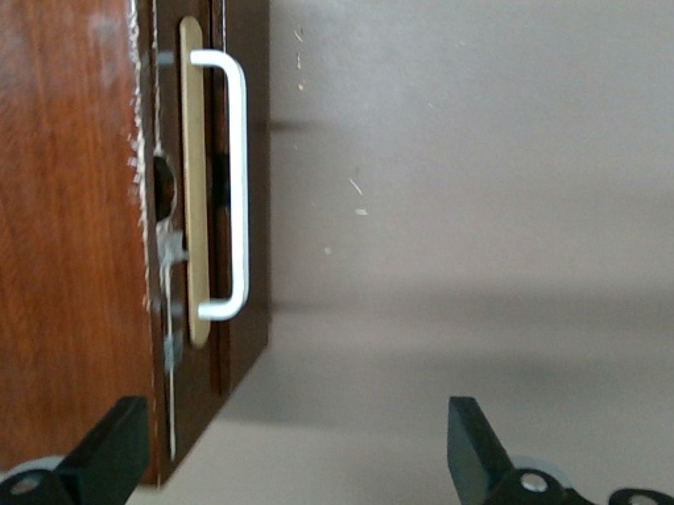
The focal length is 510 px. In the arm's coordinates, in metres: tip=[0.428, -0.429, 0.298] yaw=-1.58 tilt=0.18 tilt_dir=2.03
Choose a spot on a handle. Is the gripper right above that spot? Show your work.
Handle: at (214, 309)
Going straight down, the gripper lands at: (373, 228)
Offset right in the picture ≈ -0.088 m
Offset up in the picture ≈ -0.021 m
Picture right, in the arm's axes = (cos(yaw), sin(yaw)) = (cos(-1.58), sin(-1.58)) = (-0.009, -1.000)
Picture up, in the arm's axes = (-sin(yaw), cos(yaw)) = (1.000, -0.009)
Move = offset right × picture right + offset up × picture up = -0.088 × (-0.009, -1.000) + (-0.021) × (1.000, -0.009) = (-0.020, 0.088) m
Target = tip + move = (0.428, -0.429) + (-0.020, 0.088) = (0.408, -0.341) m
Distance to move = √((-0.020)² + 0.088²) = 0.090 m
Lined up (within 0.02 m)? 0.090 ≥ 0.02, so no
